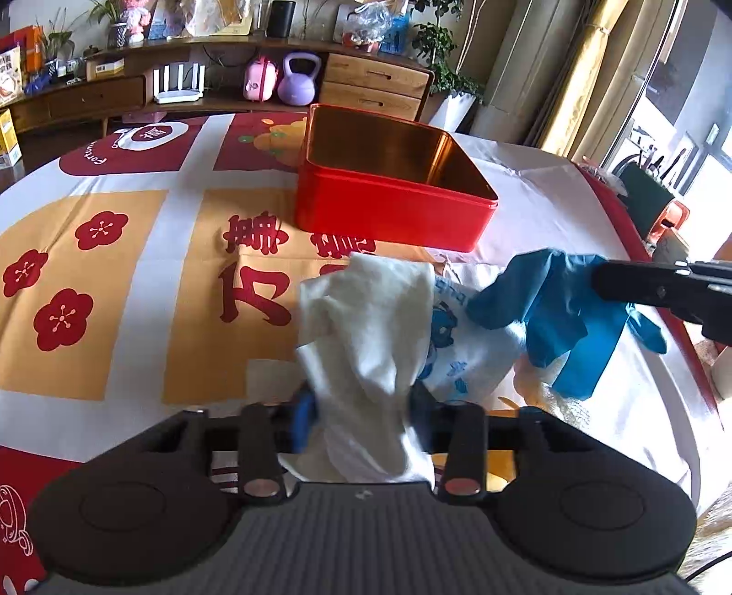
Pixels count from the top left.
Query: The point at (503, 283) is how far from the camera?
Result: 14.7 cm.
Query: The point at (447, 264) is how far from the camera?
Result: 29.2 cm.
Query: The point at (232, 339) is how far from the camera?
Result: 20.2 cm.
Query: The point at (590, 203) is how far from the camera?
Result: 48.5 cm.
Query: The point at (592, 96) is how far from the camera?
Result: 123.4 cm.
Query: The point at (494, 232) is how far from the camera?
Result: 37.6 cm.
